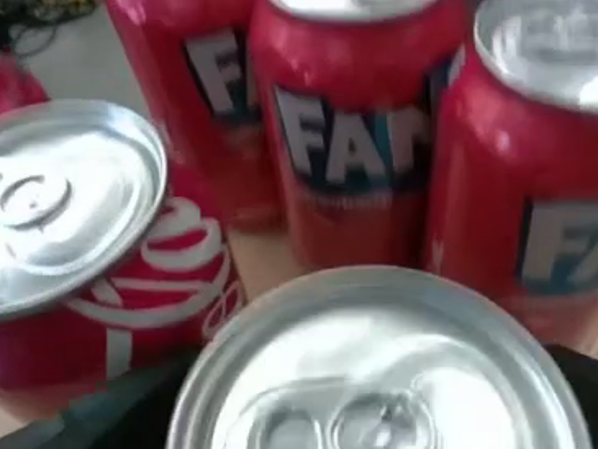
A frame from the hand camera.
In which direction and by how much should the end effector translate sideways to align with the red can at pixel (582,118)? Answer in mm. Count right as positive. 43
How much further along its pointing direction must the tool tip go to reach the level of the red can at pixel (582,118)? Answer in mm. 15
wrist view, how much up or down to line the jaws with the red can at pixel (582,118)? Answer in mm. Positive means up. 48
